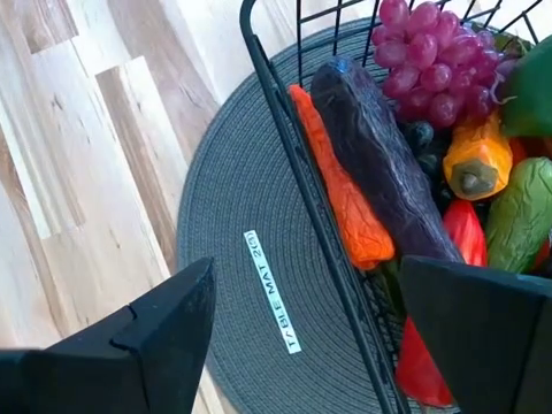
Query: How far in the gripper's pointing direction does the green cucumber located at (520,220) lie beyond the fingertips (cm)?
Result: That'd be 10.6 centimeters.
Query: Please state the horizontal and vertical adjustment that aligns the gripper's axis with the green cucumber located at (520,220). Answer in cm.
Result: You'd move 13.5 centimeters to the right and 2.8 centimeters down.
